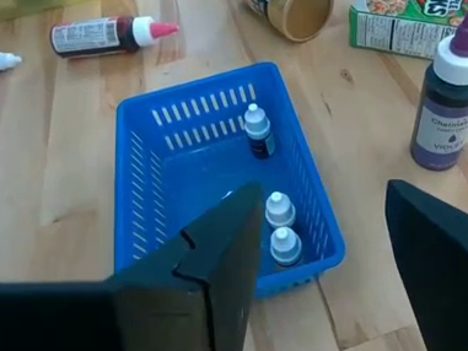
Viewed in portrait after a clockwise quarter-turn, does the purple bottle @ (453, 81) lie toward the top or bottom?
Options: bottom | top
bottom
Of the gripper's left or right sides in the wrist camera view, which one lacks the purple bottle @ (453, 81)?
Options: right | left
left
